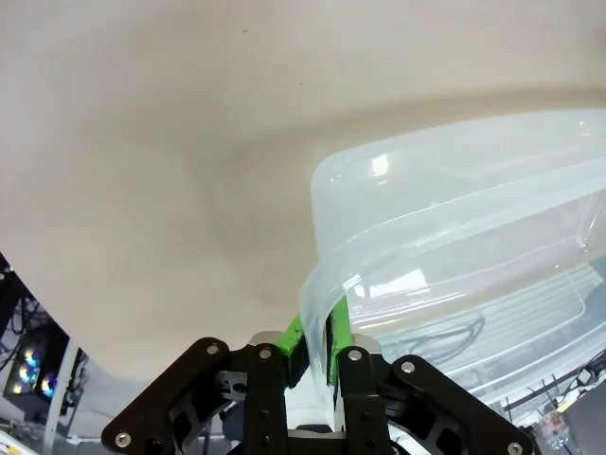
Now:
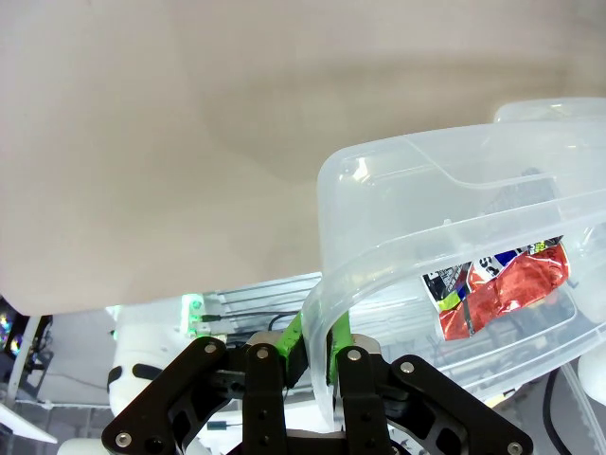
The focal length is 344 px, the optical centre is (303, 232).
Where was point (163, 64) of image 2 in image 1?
[502, 13]
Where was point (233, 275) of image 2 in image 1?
[471, 296]
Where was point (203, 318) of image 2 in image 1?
hidden
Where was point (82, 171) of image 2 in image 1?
[341, 147]
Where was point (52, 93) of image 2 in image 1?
[324, 1]
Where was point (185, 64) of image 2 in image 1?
[523, 22]
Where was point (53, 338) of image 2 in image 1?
[89, 376]
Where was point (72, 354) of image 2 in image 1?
[105, 389]
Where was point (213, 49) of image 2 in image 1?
[548, 15]
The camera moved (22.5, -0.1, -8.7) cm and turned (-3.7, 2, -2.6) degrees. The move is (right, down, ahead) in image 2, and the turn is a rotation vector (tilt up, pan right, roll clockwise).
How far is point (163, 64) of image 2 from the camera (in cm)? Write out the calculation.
Same point in image 1: (502, 13)
Lens distortion: too large to triangulate
Depth by eye ~ 23.0 cm
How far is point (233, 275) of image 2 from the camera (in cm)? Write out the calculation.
Same point in image 1: (471, 296)
Lens distortion: too large to triangulate
Depth by eye ~ 38.8 cm
